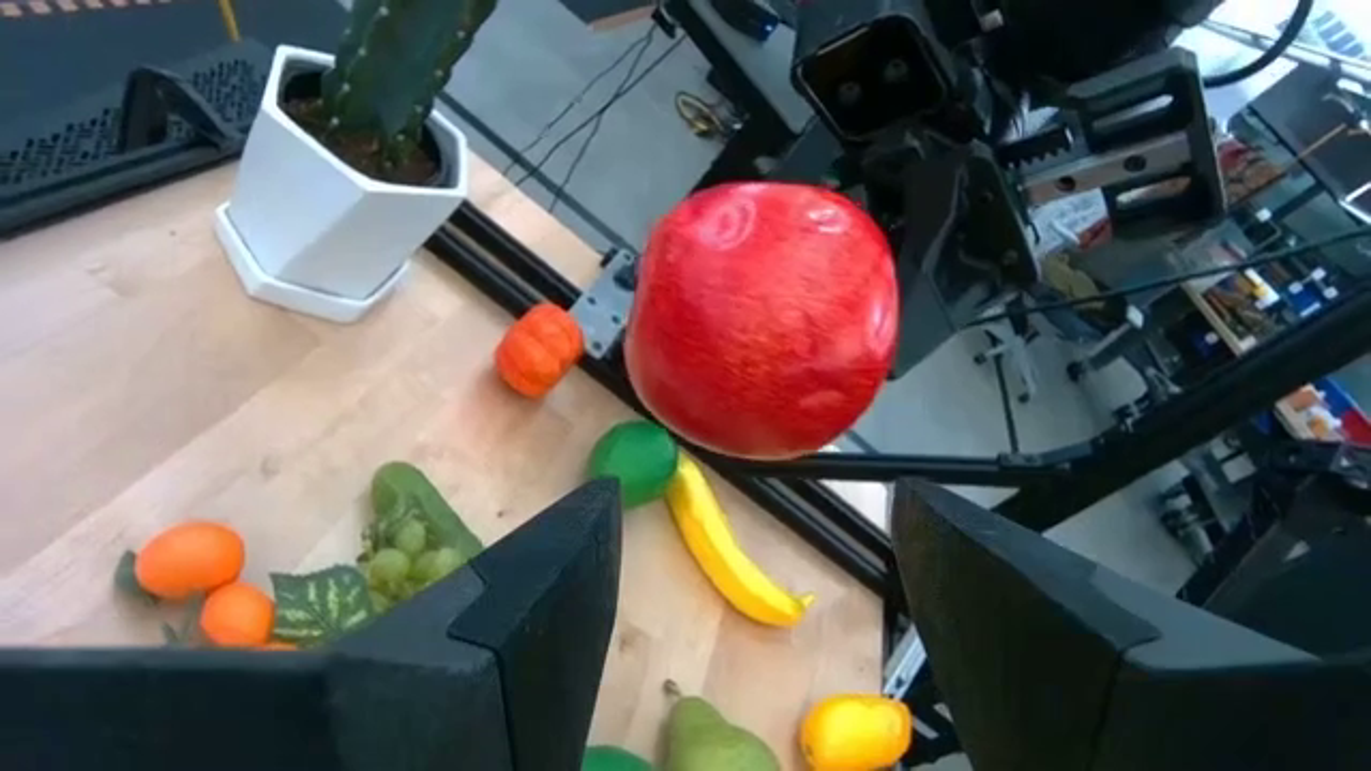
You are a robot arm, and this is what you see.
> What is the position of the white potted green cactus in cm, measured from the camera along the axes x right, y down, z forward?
(-22.0, -15.4, 43.9)
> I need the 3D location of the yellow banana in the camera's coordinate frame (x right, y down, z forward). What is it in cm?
(3.1, 13.2, 58.3)
